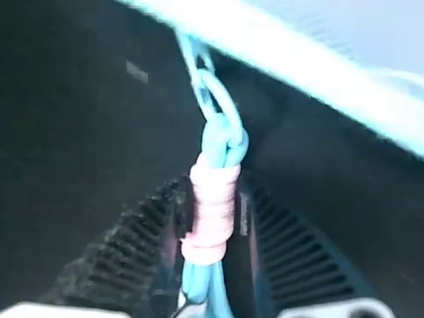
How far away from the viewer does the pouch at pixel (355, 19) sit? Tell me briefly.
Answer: About 10 cm from the camera.
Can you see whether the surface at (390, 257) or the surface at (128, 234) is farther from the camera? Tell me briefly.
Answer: That's the surface at (390, 257).
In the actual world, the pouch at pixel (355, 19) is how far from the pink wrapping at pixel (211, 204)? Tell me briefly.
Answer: I get 7 cm.
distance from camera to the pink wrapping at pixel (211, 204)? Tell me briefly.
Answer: Depth: 12 cm.
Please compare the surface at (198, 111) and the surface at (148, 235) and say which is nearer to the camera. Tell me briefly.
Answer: It's the surface at (148, 235).
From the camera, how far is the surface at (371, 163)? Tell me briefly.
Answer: Somewhere near 12 cm.
